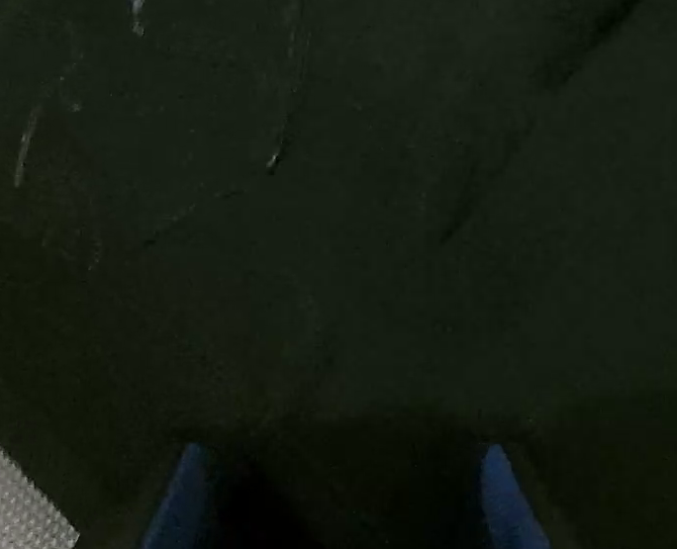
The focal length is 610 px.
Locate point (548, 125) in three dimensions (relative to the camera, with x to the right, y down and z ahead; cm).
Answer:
(5.8, -4.1, 15.8)

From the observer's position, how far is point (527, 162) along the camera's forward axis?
0.513 feet

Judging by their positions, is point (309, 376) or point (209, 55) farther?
point (209, 55)

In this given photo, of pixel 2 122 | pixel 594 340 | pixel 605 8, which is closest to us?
pixel 594 340

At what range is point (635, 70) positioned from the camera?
0.516 feet

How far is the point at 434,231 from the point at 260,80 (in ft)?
0.243

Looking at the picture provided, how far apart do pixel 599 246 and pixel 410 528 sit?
0.083 meters

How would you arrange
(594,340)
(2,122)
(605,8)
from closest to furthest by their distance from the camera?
(594,340), (605,8), (2,122)

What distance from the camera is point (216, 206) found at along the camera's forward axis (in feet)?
0.561

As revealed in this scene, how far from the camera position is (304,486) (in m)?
0.137

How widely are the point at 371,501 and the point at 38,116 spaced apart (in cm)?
16.3

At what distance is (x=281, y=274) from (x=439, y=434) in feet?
0.191

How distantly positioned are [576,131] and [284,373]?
0.102m

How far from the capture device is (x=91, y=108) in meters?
0.189

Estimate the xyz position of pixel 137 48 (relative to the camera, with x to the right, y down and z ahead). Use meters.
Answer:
(-0.069, -0.077, 0.192)

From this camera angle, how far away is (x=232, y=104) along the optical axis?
7.13 inches

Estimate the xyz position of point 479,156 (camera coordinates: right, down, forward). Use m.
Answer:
(0.038, -0.032, 0.160)

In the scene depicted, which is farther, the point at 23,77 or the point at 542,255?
the point at 23,77

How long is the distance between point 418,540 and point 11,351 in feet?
0.409

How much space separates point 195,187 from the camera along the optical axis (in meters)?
0.174

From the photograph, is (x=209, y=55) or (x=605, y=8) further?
(x=209, y=55)

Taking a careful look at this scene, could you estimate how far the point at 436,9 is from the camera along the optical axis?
177mm

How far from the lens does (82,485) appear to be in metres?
0.144
